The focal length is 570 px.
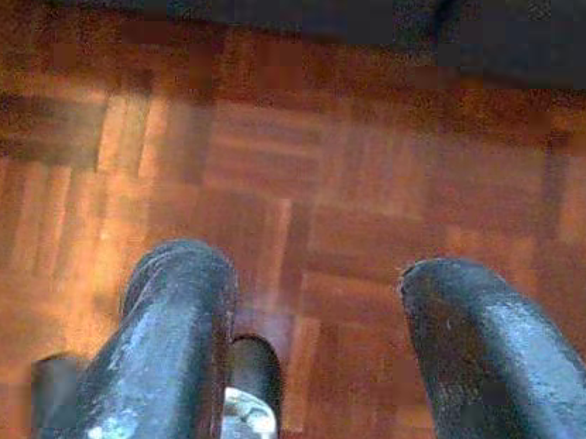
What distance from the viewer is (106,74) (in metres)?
0.673

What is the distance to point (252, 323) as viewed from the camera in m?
0.646

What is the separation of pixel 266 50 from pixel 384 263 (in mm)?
286

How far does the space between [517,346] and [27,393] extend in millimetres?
675

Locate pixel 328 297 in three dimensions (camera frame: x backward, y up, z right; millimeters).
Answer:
(-651, -90, 41)

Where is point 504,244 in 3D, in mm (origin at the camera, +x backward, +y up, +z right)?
(-660, -30, 249)

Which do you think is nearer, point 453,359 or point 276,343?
point 453,359

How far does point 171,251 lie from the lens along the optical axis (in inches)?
3.57

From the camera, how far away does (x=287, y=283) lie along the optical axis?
653 mm

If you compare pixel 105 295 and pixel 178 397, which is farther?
pixel 105 295

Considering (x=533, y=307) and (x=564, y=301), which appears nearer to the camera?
(x=533, y=307)

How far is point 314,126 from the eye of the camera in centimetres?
66.8

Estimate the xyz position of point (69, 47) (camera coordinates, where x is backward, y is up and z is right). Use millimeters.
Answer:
(-676, 203, -263)

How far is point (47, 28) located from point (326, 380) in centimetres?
52.7

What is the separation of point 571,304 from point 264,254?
0.368 metres

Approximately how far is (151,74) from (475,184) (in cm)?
40.2

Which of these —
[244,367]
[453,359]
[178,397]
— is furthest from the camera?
[244,367]

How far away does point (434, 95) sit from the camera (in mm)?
669

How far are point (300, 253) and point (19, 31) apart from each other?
42.3 centimetres

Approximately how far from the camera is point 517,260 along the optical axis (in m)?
0.659

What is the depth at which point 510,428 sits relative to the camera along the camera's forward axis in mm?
60

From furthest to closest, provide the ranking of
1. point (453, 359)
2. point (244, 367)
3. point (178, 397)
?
point (244, 367) → point (453, 359) → point (178, 397)

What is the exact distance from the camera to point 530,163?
2.191 ft
